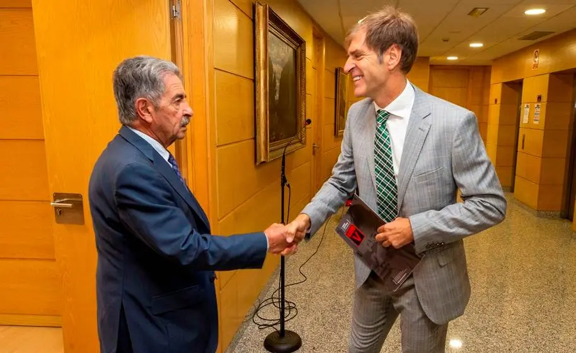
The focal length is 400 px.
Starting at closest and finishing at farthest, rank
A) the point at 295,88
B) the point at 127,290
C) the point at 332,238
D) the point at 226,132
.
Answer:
the point at 127,290 → the point at 226,132 → the point at 295,88 → the point at 332,238

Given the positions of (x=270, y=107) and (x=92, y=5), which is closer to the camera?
(x=92, y=5)

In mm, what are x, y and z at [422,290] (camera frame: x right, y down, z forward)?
(454, 386, 1337)

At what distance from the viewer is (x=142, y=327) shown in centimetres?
116

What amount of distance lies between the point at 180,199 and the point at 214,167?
3.05 ft

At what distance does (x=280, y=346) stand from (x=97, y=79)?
72.2 inches

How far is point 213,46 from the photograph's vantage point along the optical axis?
2029mm

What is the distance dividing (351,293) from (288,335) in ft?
2.83

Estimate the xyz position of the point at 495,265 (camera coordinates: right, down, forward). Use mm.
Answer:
(2044, 871, 3898)

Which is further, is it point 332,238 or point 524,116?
point 524,116

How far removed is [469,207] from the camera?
1.24 m

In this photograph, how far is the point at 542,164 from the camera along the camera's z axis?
233 inches

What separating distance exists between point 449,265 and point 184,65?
1.48 meters

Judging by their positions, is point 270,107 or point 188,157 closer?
point 188,157

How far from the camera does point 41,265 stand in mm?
2730

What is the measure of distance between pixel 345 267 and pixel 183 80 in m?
2.54

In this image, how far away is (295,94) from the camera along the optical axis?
12.7ft

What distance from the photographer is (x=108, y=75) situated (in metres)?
1.83

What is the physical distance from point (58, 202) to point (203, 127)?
789 millimetres

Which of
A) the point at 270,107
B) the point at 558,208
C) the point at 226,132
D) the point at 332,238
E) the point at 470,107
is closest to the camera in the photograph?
the point at 226,132

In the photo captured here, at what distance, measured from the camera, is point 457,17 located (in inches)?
185

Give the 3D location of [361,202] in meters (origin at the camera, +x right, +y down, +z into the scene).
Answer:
(0.25, 0.09, 1.37)

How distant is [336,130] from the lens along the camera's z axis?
6496 mm
